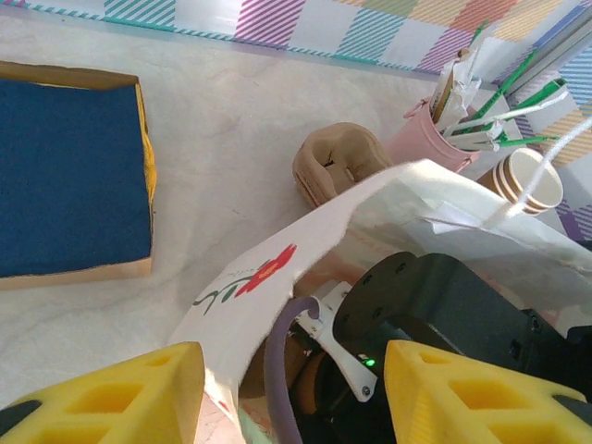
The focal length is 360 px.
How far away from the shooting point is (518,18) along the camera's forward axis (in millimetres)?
624

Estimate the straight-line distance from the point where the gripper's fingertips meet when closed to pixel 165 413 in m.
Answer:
0.04

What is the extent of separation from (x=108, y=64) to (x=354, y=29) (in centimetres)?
37.1

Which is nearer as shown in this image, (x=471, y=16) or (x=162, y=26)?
(x=162, y=26)

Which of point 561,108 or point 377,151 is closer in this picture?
point 377,151

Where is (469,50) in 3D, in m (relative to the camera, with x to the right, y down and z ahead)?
(0.187, -0.180, 0.376)

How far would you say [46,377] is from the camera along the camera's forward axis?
12.05 inches

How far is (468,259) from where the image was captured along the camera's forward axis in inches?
7.78

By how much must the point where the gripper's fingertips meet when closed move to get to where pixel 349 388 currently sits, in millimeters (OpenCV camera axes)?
(37, 72, 141)

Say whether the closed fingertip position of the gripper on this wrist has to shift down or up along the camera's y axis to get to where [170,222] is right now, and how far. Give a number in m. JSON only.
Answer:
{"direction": "up", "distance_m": 0.036}

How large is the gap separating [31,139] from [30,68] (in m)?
0.07

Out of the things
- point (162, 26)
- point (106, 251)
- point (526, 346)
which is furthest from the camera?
point (162, 26)

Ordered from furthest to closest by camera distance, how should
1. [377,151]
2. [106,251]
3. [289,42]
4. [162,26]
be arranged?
[289,42], [162,26], [377,151], [106,251]

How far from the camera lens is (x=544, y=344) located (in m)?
0.15

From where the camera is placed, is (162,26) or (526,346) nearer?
(526,346)

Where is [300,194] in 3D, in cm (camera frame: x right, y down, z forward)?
(1.2, -3.7, 46.9)

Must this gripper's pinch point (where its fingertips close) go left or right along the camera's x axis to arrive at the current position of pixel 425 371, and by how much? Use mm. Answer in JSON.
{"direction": "right", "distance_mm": 26}

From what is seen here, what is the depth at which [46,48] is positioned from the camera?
42.4 cm

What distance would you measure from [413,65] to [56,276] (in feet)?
2.17

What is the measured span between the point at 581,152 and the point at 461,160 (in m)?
0.40

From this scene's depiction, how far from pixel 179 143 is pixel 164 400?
1.334 ft

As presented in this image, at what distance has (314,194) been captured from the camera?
1.322ft

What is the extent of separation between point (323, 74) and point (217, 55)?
167 mm

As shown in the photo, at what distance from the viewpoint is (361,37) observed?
595 mm

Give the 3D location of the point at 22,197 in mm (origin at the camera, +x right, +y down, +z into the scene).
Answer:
(-239, -23, 320)

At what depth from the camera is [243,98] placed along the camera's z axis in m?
0.50

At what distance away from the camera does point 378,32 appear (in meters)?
0.59
